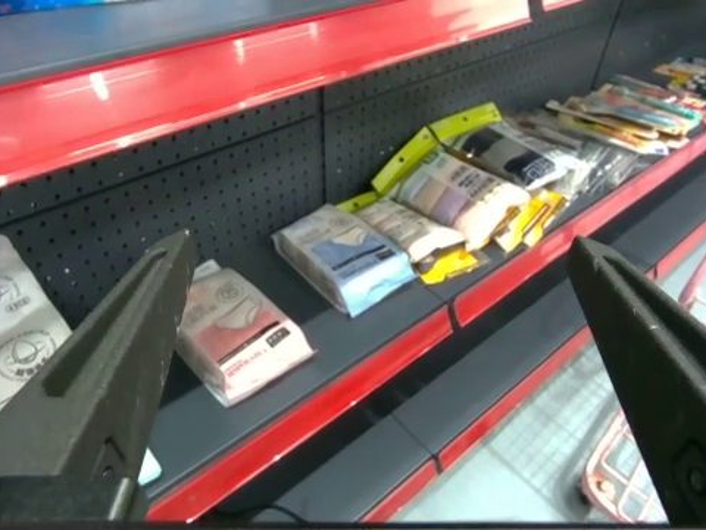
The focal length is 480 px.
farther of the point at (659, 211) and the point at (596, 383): The point at (659, 211).
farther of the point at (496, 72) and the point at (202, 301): The point at (496, 72).
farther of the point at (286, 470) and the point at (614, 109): The point at (614, 109).
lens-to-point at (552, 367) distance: 1149 mm.
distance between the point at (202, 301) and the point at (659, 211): 1476 mm.
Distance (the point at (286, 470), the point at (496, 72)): 874 mm.
